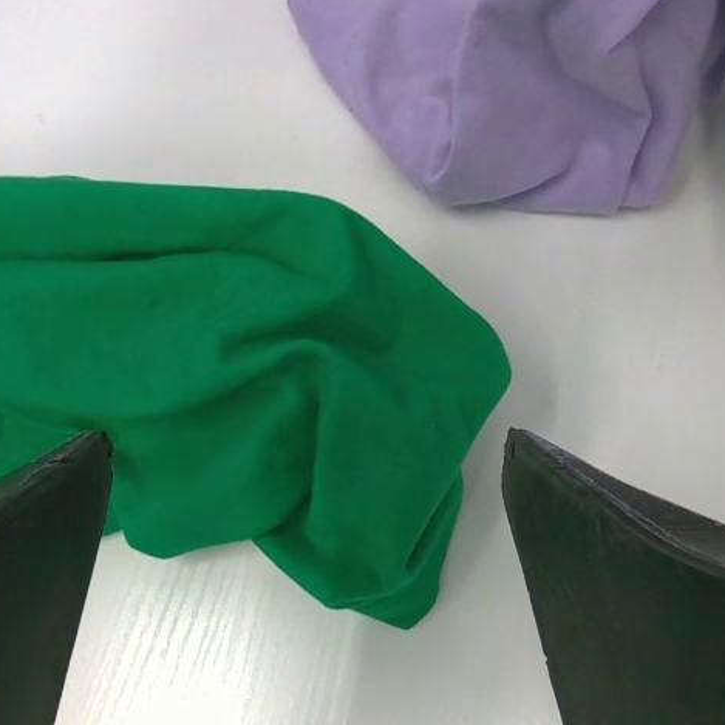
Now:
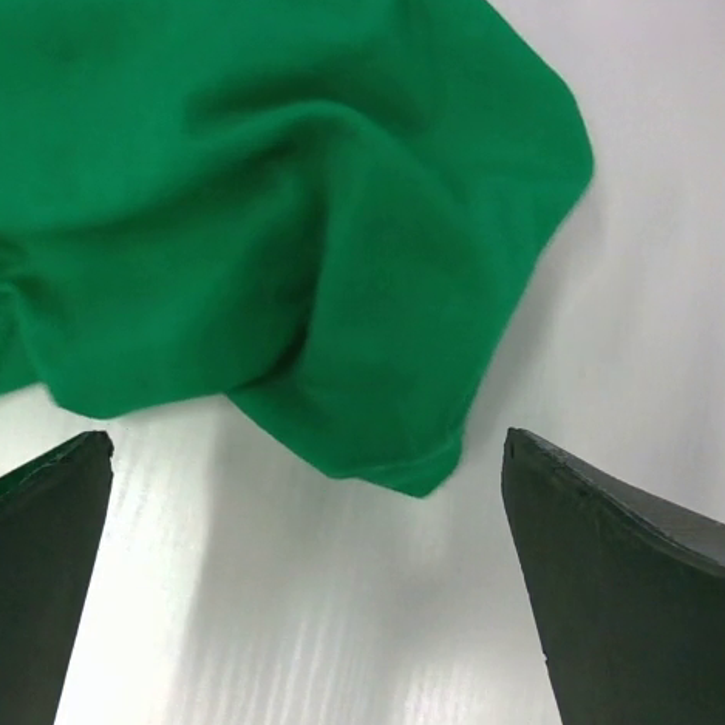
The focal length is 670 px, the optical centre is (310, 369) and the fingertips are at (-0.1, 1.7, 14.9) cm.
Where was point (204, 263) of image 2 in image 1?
[237, 443]
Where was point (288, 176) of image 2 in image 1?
[290, 385]
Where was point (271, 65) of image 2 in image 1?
[274, 316]
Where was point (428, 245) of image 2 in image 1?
[384, 433]
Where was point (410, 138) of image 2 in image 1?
[370, 360]
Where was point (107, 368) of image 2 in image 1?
[168, 518]
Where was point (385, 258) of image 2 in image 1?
[355, 443]
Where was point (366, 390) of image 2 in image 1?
[349, 540]
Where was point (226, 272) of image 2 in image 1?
[252, 450]
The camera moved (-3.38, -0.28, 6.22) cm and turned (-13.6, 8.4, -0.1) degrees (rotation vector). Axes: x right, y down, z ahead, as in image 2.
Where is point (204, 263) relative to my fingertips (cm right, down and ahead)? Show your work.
Same point in image 1: (237, 443)
Lens distortion: small
Corrected for the turn = (237, 443) rotated by (13.6, -8.4, 0.1) degrees = (135, 283)
Disparity in x = 135 − 204 = -69 px
Pixels from centre = 135 − 310 = -175 px
Depth = (focal length × move right − pixels from centre × move ahead) ÷ disparity = (670 × (-3.38) − (-175) × 6.22) ÷ (-69) = (-2264.6 − (-1088.5)) ÷ (-69) = -1176.1 ÷ (-69) = 17.0 cm
Right of the camera = (x − centre x) × depth ÷ focal length = (204 − 310) × 17.0 ÷ 670 = -2.7 cm
Down from the camera = (y − centre y) × depth ÷ focal length = (263 − 369) × 17.0 ÷ 670 = -2.7 cm
From the fingertips = (right, down, depth) − fingertips = (-2.7, -2.7, 17.0) − (-0.1, 1.7, 14.9) = (-2.6, -4.4, 2.1) cm
Between the fingers? no
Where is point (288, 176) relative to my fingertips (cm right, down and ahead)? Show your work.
Same point in image 1: (290, 385)
Lens distortion: small
Corrected for the turn = (290, 385) rotated by (13.6, -8.4, 0.1) degrees = (189, 222)
Disparity in x = 189 − 288 = -99 px
Pixels from centre = 189 − 310 = -121 px
Depth = (focal length × move right − pixels from centre × move ahead) ÷ disparity = (670 × (-3.38) − (-121) × 6.22) ÷ (-99) = (-2264.6 − (-752.62)) ÷ (-99) = -1511.98 ÷ (-99) = 15.3 cm
Right of the camera = (x − centre x) × depth ÷ focal length = (288 − 310) × 15.3 ÷ 670 = -0.5 cm
Down from the camera = (y − centre y) × depth ÷ focal length = (176 − 369) × 15.3 ÷ 670 = -4.4 cm
From the fingertips = (right, down, depth) − fingertips = (-0.5, -4.4, 15.3) − (-0.1, 1.7, 14.9) = (-0.4, -6.1, 0.4) cm
Between the fingers? no
